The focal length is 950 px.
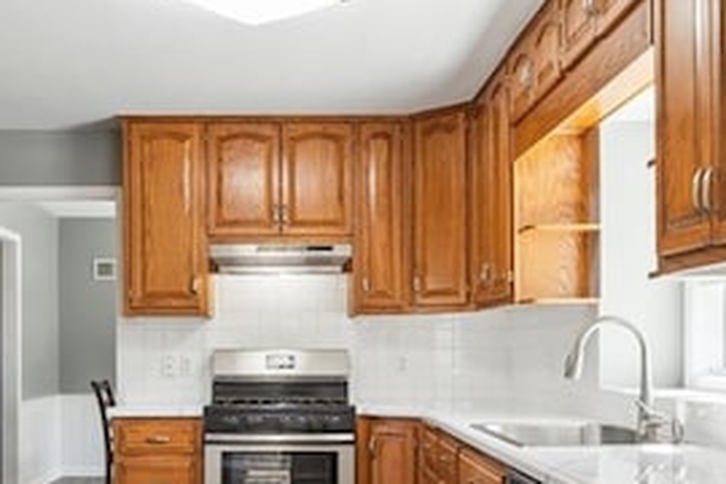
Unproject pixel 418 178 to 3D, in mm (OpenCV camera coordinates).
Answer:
(267, -304, 4857)

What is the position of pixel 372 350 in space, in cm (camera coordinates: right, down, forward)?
(5, 59, 509)

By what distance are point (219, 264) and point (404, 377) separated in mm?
1155

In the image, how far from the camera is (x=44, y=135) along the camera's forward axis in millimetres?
5047

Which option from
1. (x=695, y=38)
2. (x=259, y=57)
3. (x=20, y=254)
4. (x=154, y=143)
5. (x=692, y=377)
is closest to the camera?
(x=695, y=38)

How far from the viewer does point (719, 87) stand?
2.04 m

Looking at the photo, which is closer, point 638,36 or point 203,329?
point 638,36

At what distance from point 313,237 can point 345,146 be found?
0.49 m

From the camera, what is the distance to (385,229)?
15.9 feet

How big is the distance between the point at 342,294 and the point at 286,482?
1114mm

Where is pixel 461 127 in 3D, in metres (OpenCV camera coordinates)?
(0.46, -0.54, 4.73)

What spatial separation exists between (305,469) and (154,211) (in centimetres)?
148

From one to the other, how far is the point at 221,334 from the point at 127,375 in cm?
55

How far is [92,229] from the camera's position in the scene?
8399 mm

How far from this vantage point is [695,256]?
2147mm

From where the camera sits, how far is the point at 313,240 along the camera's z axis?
4820mm

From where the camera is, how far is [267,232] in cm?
479

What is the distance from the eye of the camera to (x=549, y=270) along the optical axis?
3806mm

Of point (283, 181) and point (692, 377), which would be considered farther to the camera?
point (283, 181)

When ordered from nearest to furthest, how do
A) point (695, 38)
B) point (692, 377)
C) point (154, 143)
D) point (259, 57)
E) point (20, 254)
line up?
1. point (695, 38)
2. point (692, 377)
3. point (259, 57)
4. point (154, 143)
5. point (20, 254)

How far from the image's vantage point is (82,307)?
8.24m

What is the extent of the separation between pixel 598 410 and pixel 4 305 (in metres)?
5.02
